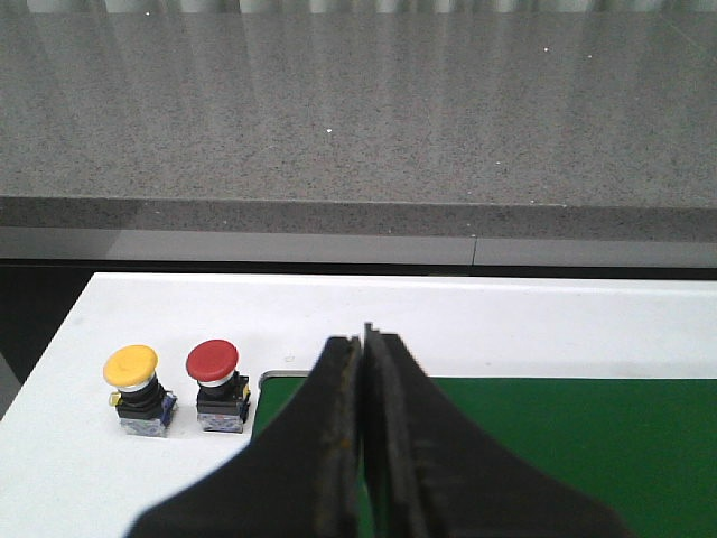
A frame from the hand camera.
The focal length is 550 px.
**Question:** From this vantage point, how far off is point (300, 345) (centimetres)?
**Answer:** 52.1

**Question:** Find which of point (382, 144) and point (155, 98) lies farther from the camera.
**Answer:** point (155, 98)

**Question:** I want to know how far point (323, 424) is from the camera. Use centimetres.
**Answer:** 8.1

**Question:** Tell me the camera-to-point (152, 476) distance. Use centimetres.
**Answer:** 42.2

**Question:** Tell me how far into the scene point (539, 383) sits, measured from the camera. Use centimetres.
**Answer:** 39.3

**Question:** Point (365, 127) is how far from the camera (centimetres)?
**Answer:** 66.0

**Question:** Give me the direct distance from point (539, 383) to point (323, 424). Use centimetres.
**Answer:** 34.7

